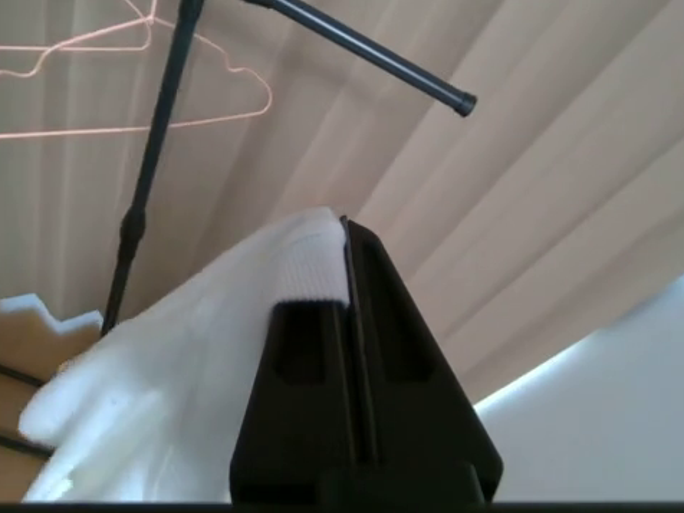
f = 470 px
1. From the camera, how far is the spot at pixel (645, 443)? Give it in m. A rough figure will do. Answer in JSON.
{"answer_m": 0.91}
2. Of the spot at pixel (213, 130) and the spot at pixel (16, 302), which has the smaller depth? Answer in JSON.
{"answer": "spot at pixel (213, 130)"}
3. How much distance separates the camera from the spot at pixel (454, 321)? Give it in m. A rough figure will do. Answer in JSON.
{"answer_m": 1.15}
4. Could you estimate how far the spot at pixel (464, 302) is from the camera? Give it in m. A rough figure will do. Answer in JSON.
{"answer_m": 1.10}
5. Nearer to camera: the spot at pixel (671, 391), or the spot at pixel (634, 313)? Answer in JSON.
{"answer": "spot at pixel (671, 391)"}
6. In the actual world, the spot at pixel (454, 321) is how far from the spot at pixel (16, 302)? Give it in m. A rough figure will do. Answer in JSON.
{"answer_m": 1.22}
